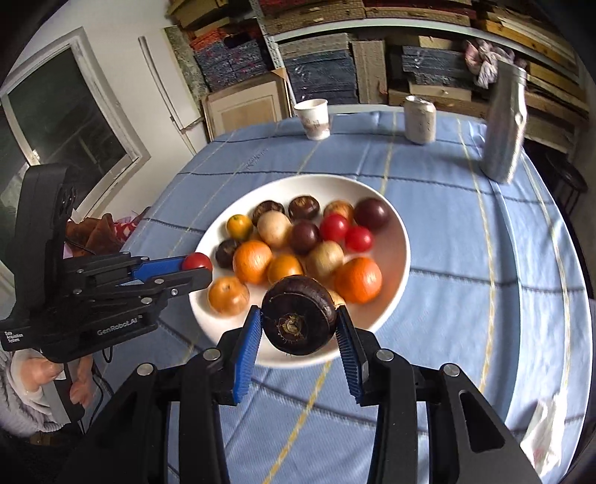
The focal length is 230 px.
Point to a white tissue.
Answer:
(544, 436)

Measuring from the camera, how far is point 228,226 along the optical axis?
0.288m

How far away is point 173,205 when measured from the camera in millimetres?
450

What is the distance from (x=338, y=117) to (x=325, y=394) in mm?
577

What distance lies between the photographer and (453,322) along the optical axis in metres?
0.182

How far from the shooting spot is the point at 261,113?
1.175m

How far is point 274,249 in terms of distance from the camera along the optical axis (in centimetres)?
27.2

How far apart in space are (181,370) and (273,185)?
29.5 centimetres

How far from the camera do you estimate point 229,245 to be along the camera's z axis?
0.278 m

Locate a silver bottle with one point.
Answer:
[504, 123]

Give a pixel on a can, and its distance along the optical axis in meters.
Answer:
[420,118], 0.324 meters

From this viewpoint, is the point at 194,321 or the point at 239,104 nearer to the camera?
the point at 194,321

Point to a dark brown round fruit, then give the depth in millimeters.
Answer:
(299,320), 109 millimeters

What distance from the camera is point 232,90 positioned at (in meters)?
1.141

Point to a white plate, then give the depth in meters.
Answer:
(400,257), 0.209 meters

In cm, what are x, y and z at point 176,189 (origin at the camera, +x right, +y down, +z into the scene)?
(-30.5, -15.9, 49.2)

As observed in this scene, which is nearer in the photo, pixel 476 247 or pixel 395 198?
pixel 476 247

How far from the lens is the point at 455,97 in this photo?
2.533 feet

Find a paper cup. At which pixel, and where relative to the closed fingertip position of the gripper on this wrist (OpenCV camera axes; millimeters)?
[313,118], offset (27, -319, 290)

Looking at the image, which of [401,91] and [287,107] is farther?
[287,107]

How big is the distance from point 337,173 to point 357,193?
10.6cm

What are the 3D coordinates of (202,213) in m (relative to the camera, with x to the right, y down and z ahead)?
(-0.183, -0.077, 0.402)

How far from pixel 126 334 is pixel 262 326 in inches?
3.04
